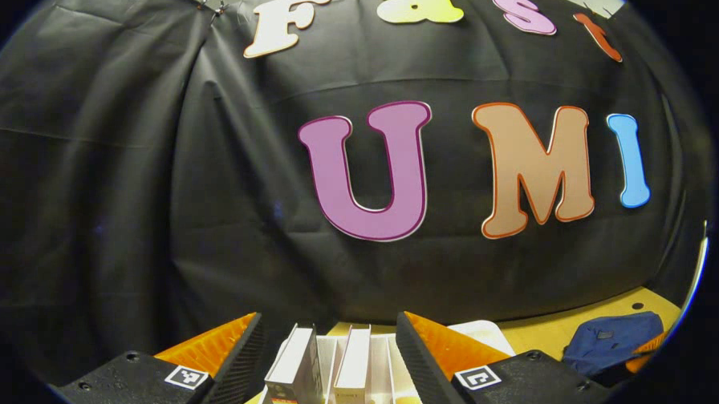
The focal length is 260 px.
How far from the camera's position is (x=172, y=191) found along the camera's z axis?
0.46 metres

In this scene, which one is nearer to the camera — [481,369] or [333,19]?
[481,369]

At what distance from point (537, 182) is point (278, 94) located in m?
0.66

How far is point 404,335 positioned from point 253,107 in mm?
688

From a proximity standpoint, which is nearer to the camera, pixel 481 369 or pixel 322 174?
pixel 481 369

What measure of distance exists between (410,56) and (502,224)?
46.8 cm

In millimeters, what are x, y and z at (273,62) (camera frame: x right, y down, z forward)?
(-241, -465, 620)

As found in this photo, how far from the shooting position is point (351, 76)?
21.67 inches

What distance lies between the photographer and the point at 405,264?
1.812ft

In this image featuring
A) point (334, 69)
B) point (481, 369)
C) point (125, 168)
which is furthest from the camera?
point (334, 69)

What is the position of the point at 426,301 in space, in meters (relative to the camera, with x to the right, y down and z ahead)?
(0.167, 0.273, 0.567)

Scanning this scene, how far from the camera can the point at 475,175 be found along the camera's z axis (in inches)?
18.49

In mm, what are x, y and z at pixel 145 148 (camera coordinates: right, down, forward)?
(-480, -140, 423)

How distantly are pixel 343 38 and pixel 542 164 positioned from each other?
1.973 ft

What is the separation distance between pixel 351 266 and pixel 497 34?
77.2 cm

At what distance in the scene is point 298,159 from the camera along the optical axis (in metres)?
0.59

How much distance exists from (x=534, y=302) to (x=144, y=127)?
1070mm

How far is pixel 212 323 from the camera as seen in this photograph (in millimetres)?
497

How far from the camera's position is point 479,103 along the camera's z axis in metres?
0.46

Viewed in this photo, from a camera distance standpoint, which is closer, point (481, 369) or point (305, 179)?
point (481, 369)

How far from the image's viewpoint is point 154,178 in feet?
1.41

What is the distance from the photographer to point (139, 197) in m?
0.40

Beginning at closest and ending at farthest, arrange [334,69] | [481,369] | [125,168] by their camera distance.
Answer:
[481,369]
[125,168]
[334,69]
